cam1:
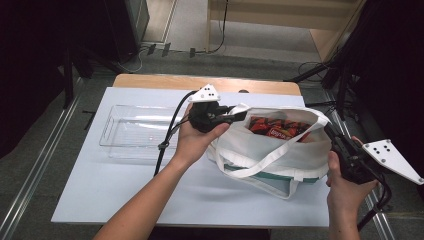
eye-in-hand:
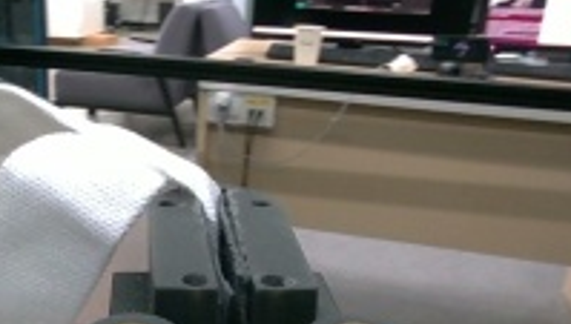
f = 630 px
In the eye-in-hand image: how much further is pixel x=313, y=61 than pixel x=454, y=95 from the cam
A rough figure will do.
0.4 meters
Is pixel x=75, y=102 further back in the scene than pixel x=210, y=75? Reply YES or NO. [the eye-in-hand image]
YES
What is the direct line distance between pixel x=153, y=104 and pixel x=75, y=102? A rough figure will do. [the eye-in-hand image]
0.5 meters
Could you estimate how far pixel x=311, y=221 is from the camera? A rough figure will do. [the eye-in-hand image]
1.7 meters
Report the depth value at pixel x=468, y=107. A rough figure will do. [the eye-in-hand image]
1.6 meters
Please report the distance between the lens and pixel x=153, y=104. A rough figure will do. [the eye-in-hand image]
3.6 meters
